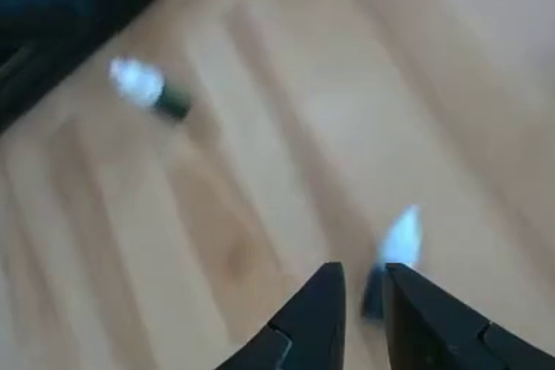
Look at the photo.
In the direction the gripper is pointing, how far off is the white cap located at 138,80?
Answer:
About 0.152m
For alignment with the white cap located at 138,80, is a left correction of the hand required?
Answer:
Yep
